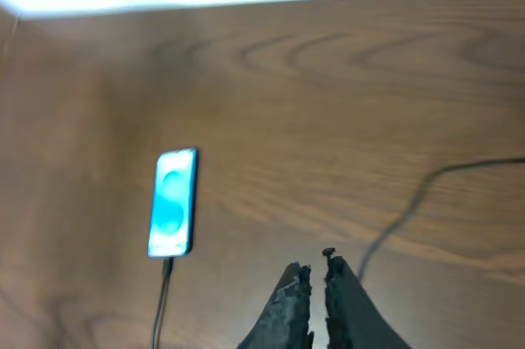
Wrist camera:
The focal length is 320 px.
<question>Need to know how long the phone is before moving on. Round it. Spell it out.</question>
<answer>Sixteen centimetres.</answer>
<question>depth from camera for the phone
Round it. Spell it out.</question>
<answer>Fifty centimetres.</answer>
